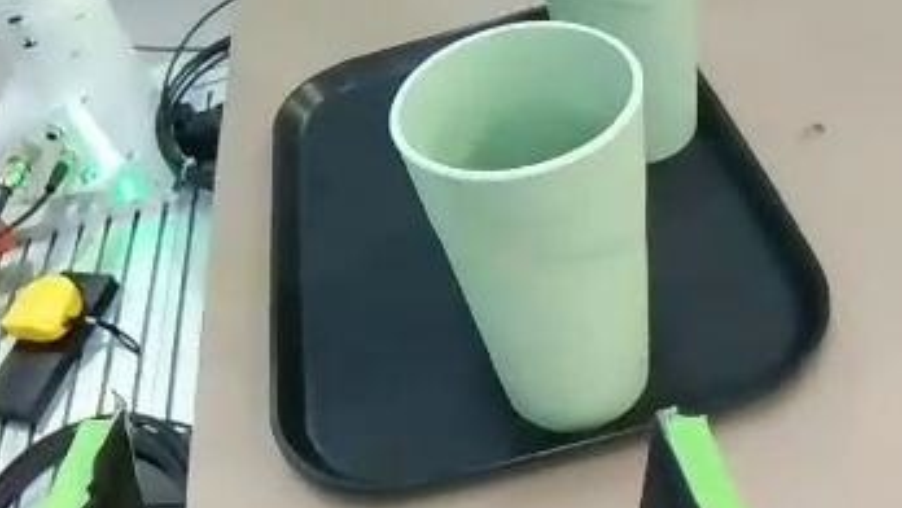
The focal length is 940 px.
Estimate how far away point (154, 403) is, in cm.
67.5
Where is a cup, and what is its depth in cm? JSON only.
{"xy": [517, 120], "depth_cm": 36.2}
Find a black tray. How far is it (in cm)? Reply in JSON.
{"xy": [392, 405], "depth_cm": 42.9}
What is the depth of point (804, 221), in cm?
43.8
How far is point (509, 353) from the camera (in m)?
0.362
